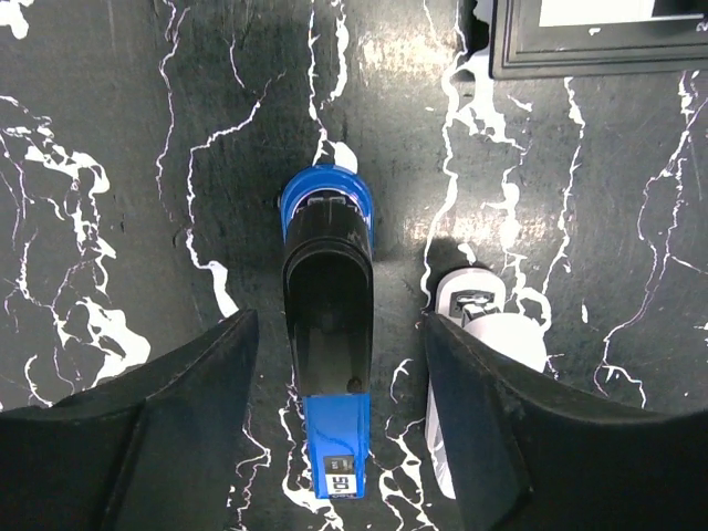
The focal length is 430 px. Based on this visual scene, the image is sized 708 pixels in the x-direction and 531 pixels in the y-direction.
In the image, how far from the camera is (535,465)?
0.206 ft

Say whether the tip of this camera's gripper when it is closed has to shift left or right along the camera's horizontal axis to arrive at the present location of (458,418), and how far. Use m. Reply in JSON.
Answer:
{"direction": "right", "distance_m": 0.030}

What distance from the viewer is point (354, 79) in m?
0.160

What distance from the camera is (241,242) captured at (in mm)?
184

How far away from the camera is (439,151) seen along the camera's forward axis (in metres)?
0.172

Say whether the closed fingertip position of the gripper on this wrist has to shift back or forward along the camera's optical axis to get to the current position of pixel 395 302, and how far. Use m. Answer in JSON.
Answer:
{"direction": "forward", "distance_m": 0.050}

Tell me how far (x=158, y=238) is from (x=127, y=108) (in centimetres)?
5.1

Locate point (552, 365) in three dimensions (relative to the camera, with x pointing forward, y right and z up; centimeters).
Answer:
(21.8, 10.5, -4.9)

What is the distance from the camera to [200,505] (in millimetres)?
96

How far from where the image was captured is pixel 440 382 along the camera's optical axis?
5.02 inches

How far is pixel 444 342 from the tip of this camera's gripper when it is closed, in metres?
0.040

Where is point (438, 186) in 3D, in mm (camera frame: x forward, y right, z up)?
(178, 38, 34)

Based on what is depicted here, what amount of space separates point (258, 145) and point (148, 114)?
42mm

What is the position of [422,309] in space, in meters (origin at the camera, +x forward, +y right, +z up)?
(0.201, 0.035, -0.019)

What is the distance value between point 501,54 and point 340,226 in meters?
0.078

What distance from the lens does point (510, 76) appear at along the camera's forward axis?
0.142 meters

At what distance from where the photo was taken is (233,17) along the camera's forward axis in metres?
0.150

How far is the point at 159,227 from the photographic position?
0.589 ft

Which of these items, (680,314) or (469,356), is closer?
(469,356)

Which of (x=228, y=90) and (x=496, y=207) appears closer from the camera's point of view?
(x=228, y=90)

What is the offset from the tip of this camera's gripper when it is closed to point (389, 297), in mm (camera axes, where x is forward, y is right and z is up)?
(48, 22, 5)

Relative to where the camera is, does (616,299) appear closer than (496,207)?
No

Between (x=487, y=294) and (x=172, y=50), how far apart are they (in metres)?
0.158

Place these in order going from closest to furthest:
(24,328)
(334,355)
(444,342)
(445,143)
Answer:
(444,342) < (334,355) < (445,143) < (24,328)

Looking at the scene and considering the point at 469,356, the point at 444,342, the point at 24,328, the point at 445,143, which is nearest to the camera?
the point at 469,356

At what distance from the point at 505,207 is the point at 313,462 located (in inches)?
5.32

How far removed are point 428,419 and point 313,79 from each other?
0.165 meters
